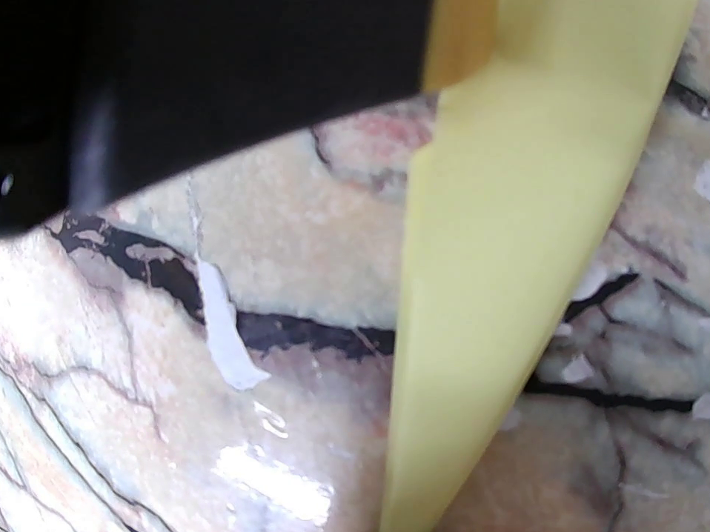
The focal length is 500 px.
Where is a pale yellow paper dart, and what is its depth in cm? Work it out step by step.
Pixel: (521, 178)
Opposite edges: (408, 194), (591, 254)
Apparent span = sqrt((591 - 408)**2 + (254 - 194)**2) = 193 px
Actual span ~ 3.7 cm
Distance from the camera = focal length * actual span / apparent span = 500 * 3.7 / 193 = 9.6 cm
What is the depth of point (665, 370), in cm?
8.8
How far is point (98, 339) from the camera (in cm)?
11.2
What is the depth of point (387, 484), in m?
0.095
